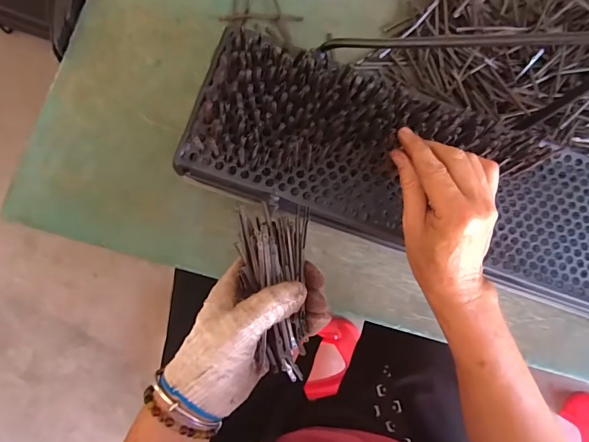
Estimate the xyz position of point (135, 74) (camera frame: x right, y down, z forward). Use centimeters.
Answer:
(-17.3, -16.1, 44.5)

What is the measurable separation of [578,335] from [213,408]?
16.94 inches

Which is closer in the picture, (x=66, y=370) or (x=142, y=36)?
(x=142, y=36)

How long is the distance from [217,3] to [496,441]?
1.675 feet

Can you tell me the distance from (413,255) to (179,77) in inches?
12.82

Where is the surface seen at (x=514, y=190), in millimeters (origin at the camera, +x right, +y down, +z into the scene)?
(216, -29, 384)

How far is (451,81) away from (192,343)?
0.407 metres

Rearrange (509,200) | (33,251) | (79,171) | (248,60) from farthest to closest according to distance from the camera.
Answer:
(33,251), (79,171), (509,200), (248,60)

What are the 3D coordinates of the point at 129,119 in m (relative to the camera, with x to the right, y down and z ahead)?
(-0.178, -0.110, 0.438)

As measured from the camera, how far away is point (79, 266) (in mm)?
986

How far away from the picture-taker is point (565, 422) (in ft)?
3.468

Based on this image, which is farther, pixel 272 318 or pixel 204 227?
pixel 204 227

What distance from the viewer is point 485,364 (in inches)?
11.62

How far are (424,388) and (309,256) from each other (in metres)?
0.215

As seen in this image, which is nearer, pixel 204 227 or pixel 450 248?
pixel 450 248

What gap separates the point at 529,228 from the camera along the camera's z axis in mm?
382

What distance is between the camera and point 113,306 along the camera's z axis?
1.034 metres

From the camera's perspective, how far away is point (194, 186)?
42.9cm

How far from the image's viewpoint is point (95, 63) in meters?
0.436

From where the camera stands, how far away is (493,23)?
0.487 metres

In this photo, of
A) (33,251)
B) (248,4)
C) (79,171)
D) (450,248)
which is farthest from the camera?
(33,251)

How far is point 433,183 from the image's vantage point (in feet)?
0.928

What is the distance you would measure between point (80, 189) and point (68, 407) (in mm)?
801
